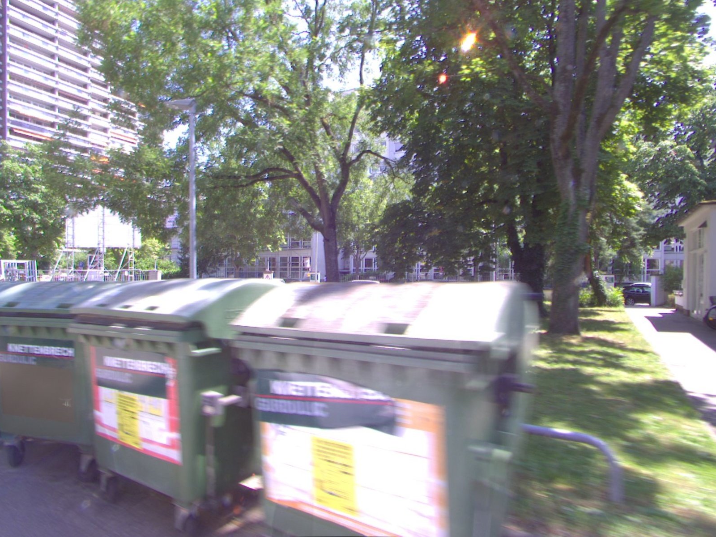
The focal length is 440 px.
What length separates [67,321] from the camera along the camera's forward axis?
10.1ft

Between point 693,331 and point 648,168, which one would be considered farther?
point 648,168

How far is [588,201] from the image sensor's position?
9584 mm

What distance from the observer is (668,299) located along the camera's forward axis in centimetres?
2772

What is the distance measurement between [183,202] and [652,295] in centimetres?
2832

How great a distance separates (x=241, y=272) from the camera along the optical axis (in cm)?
5886

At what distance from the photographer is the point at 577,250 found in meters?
9.68

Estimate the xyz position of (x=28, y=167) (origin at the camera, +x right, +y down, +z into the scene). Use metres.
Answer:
(-23.63, -6.96, 30.80)

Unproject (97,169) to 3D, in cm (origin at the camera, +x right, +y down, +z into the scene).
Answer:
(-616, -225, 1021)

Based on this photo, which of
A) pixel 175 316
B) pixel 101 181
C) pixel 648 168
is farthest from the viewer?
pixel 648 168

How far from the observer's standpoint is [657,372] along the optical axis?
6684 mm

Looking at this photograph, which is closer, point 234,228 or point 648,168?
point 234,228

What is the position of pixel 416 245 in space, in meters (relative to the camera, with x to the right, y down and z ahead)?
(2.33, -0.86, 17.69)

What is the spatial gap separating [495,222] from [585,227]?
302 inches

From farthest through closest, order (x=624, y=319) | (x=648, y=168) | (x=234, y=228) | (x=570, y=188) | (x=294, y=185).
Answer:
(x=648, y=168) > (x=234, y=228) > (x=294, y=185) > (x=624, y=319) > (x=570, y=188)

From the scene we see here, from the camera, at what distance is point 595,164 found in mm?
9891

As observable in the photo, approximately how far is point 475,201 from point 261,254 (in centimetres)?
4434

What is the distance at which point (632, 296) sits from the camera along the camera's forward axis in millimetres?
31307

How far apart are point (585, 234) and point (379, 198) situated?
12702 mm

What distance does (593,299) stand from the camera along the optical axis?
913 inches

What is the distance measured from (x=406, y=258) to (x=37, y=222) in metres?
29.8

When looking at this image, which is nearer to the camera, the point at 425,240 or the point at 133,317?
the point at 133,317

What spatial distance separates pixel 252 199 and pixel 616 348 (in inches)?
512
